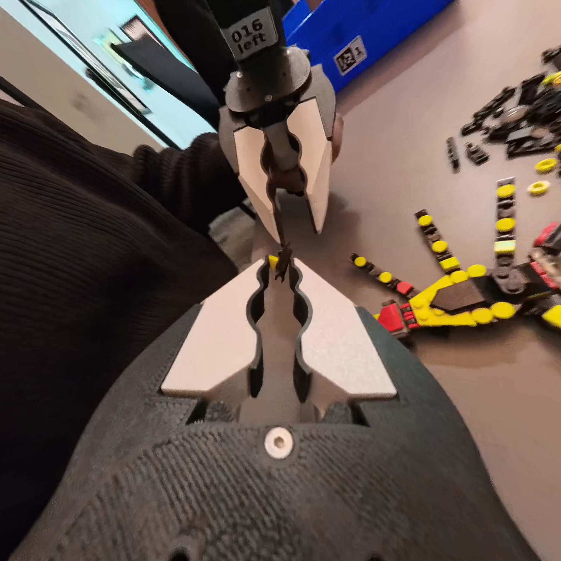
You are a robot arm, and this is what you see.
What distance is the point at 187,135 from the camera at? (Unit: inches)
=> ~148.8 inches
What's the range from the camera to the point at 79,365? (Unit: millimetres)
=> ~189 millimetres
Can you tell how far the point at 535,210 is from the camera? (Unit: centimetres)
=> ~14.1 centimetres
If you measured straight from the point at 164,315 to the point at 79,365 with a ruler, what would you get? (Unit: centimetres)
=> ~8.2 centimetres
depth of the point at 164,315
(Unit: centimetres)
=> ~25.6 centimetres
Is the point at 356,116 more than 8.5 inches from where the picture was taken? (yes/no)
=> yes
